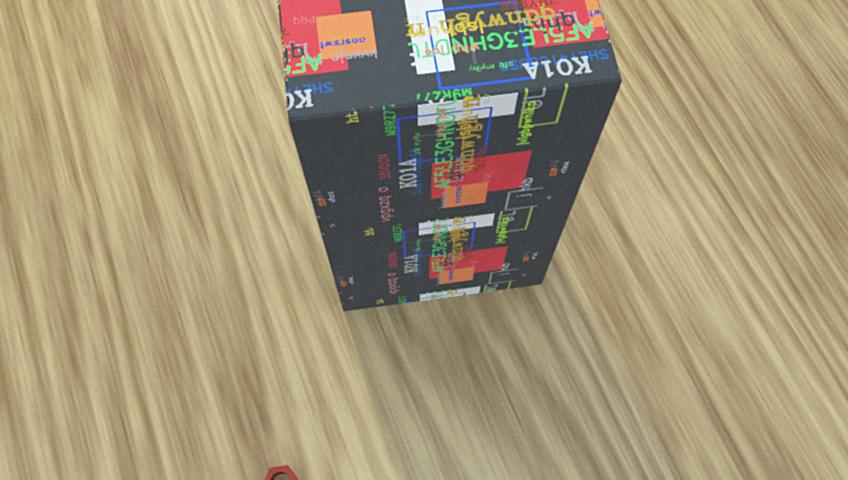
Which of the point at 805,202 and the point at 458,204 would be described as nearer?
the point at 458,204

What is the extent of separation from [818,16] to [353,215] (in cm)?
30.9

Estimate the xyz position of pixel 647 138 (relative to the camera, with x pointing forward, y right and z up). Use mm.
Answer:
(406, 113, 51)

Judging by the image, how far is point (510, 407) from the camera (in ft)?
1.157

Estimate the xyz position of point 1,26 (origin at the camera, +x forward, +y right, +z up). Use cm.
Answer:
(43.3, -22.8, 11.5)

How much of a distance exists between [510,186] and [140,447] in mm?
199

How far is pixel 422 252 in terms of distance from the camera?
31.7 centimetres

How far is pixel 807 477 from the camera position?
1.119 feet

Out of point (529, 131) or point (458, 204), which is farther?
point (458, 204)

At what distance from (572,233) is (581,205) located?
1.6 cm

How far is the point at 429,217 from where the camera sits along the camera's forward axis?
288 millimetres

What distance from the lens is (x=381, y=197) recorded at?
0.268m

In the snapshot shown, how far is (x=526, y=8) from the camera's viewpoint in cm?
23.2

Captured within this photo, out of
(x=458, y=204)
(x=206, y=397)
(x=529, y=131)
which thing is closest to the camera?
(x=529, y=131)

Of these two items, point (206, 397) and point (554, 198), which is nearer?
point (554, 198)

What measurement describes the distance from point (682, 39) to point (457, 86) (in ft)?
0.835

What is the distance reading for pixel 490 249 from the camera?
0.325 metres

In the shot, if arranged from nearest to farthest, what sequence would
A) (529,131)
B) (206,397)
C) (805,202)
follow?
(529,131)
(206,397)
(805,202)

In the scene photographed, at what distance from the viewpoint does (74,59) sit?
425mm

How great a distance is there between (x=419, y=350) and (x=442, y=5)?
17.6 centimetres

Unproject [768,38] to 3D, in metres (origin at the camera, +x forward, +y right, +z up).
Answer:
(0.431, 0.185, 0.108)

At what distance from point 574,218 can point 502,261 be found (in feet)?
0.218

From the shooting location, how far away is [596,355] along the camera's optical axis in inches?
14.25
